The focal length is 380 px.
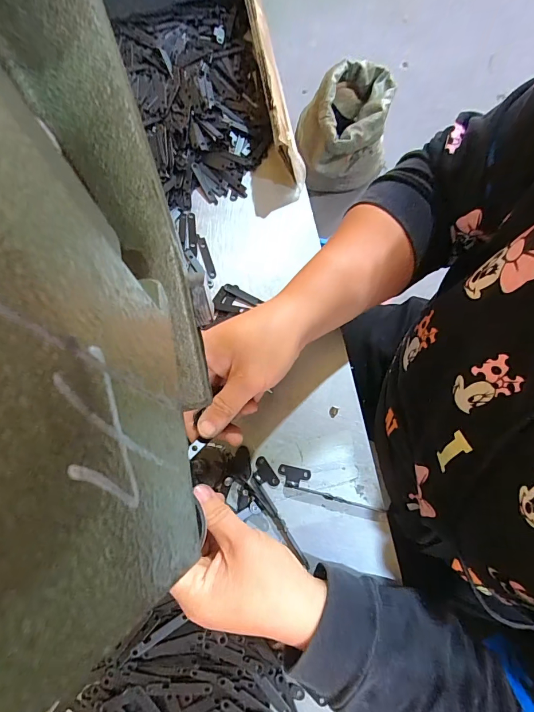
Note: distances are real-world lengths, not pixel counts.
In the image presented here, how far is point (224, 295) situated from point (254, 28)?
1.031 ft

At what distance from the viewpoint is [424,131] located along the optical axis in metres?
1.447

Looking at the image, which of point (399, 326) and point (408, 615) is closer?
point (408, 615)

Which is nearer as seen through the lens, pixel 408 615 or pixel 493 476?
pixel 408 615

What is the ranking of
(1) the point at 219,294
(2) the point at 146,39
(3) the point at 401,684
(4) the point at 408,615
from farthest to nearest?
(2) the point at 146,39, (1) the point at 219,294, (4) the point at 408,615, (3) the point at 401,684

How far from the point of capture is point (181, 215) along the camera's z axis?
429 millimetres

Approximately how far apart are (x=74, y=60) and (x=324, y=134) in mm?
1192

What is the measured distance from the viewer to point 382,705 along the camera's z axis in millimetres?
221

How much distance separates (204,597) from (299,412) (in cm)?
17.7

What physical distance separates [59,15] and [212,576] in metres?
0.266

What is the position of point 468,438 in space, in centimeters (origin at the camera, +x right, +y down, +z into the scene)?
(16.1, 6.7, 29.9)

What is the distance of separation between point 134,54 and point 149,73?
3.7 cm

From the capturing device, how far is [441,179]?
0.312 m

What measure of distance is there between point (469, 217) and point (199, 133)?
30.9cm

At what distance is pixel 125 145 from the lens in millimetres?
132

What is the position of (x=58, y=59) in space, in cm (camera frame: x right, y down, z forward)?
(-6.1, -8.5, 11.5)

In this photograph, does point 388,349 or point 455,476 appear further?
point 388,349

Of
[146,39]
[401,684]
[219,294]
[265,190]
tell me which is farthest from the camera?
[146,39]

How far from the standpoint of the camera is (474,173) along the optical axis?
29.5 centimetres

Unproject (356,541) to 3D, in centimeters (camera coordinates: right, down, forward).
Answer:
(7.7, 16.2, 31.6)

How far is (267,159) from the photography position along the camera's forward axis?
0.445 metres

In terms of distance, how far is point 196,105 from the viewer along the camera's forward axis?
1.514 ft

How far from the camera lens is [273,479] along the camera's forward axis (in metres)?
0.332
